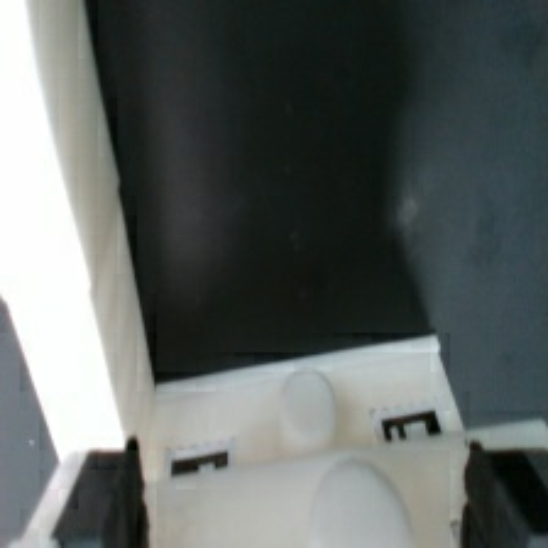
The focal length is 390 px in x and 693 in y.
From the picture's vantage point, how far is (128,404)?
12.3 centimetres

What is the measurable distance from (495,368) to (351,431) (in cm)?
7.4

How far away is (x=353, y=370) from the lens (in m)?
0.153

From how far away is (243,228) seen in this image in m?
0.132

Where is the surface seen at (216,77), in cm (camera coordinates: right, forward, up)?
(-1.8, 11.3, 3.2)

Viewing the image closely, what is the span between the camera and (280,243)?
5.34 inches

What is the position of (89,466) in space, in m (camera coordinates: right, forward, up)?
(-0.037, 0.076, -0.022)

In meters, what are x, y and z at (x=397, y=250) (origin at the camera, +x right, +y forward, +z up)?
(0.044, 0.142, 0.004)

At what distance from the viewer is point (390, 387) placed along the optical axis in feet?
0.489

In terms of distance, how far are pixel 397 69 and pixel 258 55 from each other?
0.043 meters

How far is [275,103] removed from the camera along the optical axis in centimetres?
11.8

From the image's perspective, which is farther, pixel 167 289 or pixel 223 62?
pixel 167 289

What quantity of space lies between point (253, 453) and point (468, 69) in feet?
0.329

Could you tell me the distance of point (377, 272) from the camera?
144 millimetres

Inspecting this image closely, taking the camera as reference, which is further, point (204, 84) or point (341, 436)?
point (341, 436)

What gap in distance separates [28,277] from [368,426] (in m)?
0.110

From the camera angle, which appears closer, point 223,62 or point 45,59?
point 45,59

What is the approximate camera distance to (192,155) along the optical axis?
4.76 inches

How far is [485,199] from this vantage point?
5.42 inches

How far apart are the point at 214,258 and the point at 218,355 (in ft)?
0.087

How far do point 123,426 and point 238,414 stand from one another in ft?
0.140

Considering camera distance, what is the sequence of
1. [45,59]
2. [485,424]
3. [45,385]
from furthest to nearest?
[485,424], [45,385], [45,59]

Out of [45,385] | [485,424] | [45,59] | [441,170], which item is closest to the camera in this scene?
[45,59]
